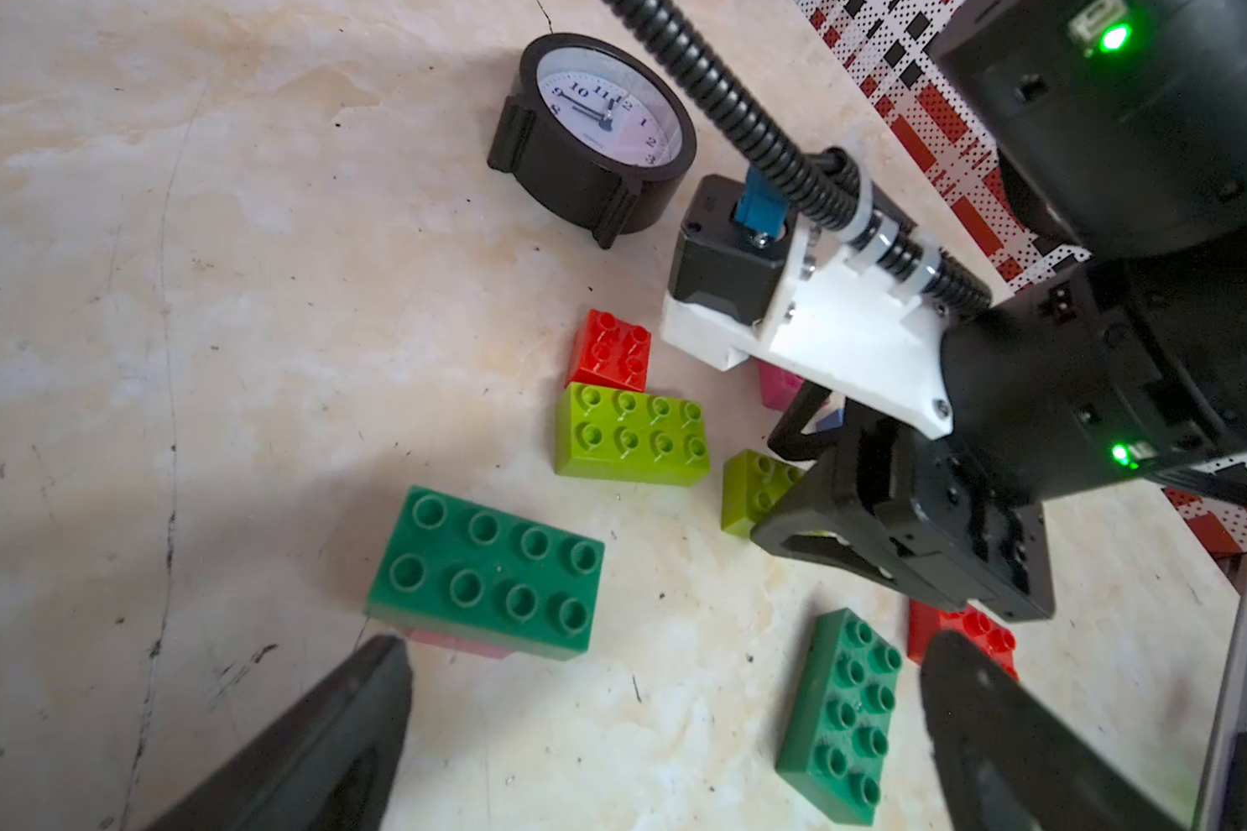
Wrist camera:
### Okay, and how long is the dark green block?
2.4 in

### Let me know the depth of the dark green block.
6.5 in

